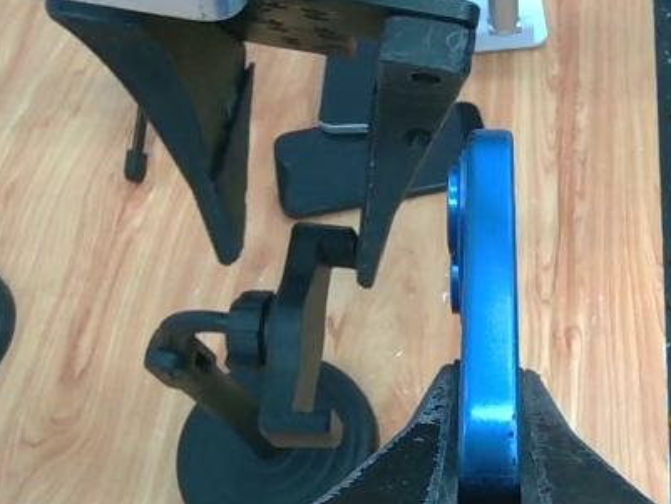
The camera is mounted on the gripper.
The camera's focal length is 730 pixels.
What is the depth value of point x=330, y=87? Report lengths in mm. 544
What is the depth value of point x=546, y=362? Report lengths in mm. 415
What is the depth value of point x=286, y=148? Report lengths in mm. 529
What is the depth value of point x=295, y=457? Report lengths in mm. 409
